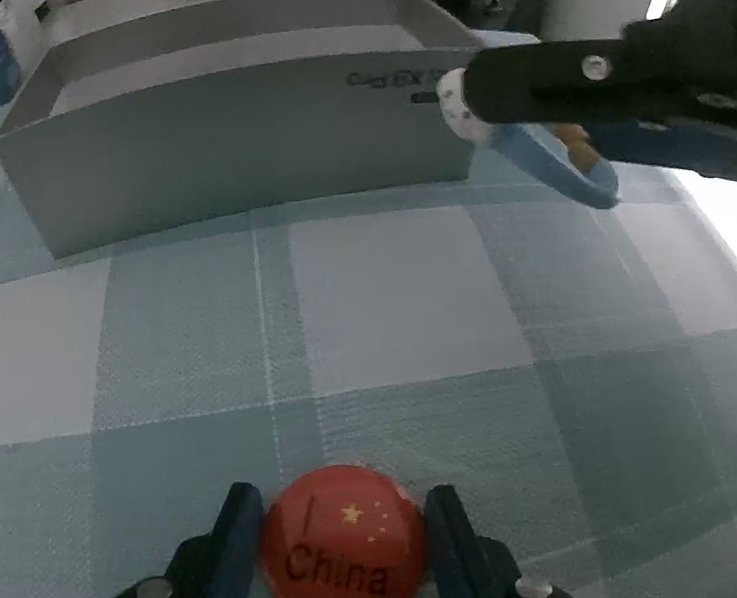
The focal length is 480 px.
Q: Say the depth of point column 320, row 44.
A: about 22.7 centimetres
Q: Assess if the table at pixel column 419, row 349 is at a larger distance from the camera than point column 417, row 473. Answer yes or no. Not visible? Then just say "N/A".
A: yes
